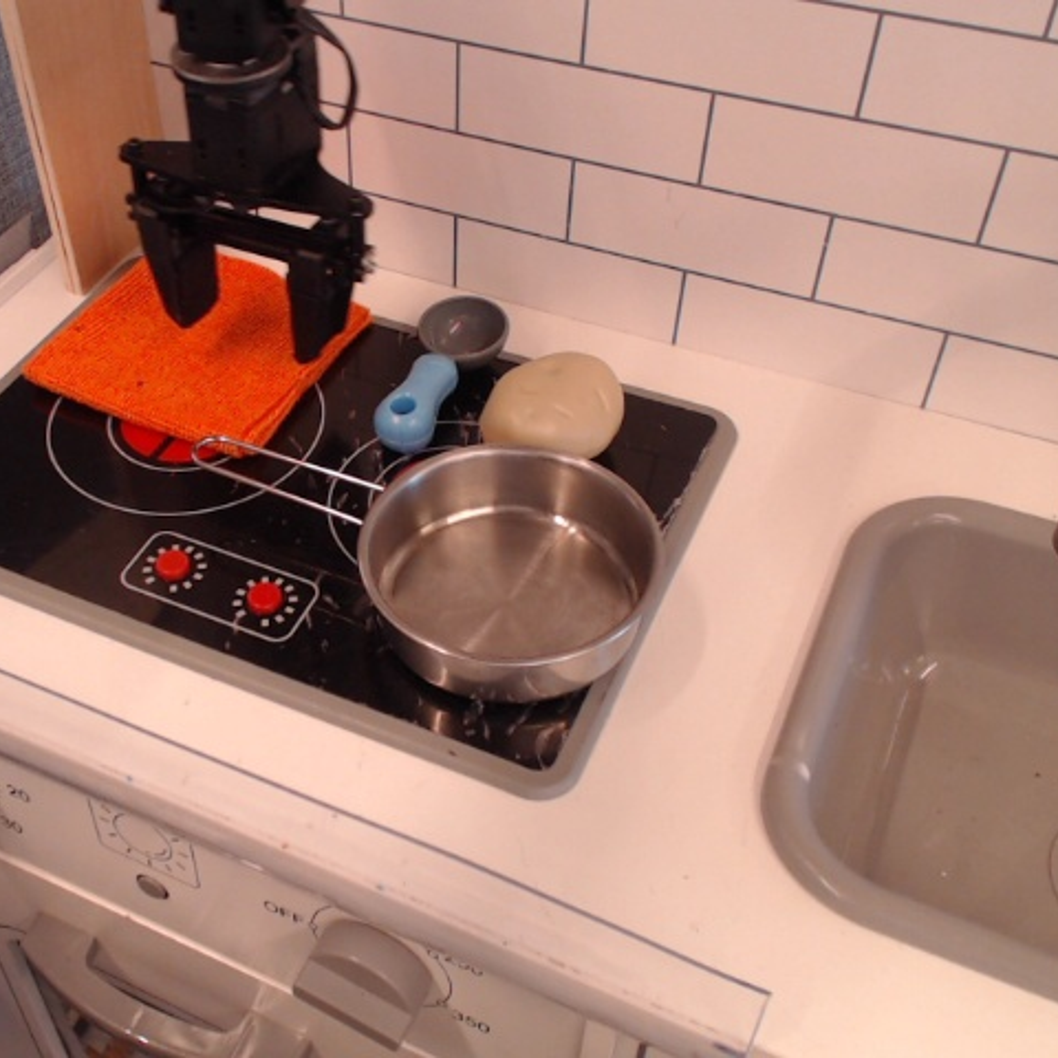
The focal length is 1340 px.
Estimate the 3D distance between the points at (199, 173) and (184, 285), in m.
0.055
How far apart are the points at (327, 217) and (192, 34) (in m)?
0.073
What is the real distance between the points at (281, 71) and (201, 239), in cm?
9.2
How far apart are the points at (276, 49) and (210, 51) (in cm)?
2.4
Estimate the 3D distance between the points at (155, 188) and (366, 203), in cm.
8.5
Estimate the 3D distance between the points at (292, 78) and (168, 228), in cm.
7.3
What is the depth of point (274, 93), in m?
0.452
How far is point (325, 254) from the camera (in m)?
0.466
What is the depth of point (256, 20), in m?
0.426
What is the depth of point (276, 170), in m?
0.469
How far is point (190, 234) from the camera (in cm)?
50.0
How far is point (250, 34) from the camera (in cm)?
42.8
